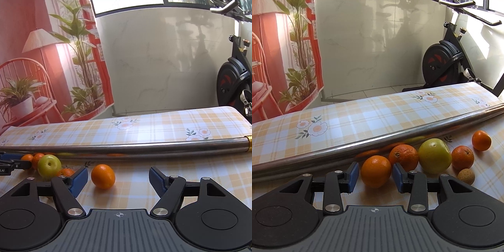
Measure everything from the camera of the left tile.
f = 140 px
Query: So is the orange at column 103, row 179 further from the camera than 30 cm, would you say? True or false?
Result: false
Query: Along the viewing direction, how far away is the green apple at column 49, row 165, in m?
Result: Roughly 0.225 m.
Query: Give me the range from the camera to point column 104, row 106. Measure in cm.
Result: Depth: 115.8 cm.
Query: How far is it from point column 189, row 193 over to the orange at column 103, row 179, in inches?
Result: Approximately 5.7 in.
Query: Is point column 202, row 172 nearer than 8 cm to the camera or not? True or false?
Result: false
